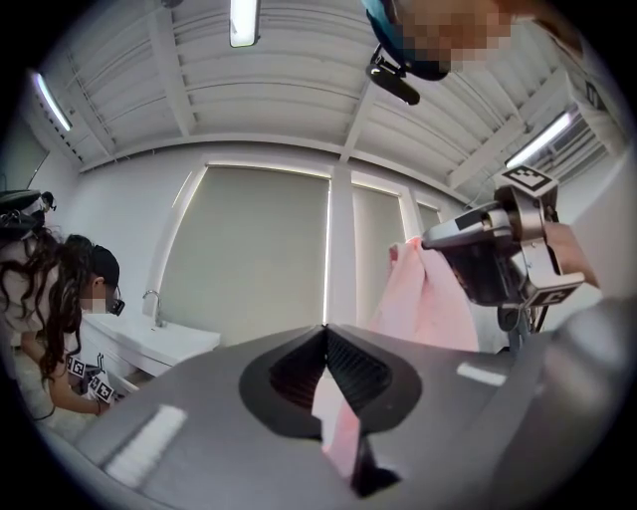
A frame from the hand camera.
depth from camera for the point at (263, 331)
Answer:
103 cm, roughly.
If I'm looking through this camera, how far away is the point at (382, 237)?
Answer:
I'd estimate 158 cm.
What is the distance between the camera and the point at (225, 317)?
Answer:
99 cm.
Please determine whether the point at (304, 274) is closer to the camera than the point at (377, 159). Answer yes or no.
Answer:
Yes
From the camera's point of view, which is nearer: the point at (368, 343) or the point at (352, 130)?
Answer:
The point at (368, 343) is closer.
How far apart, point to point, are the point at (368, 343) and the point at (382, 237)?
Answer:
Somewhere around 165 cm.
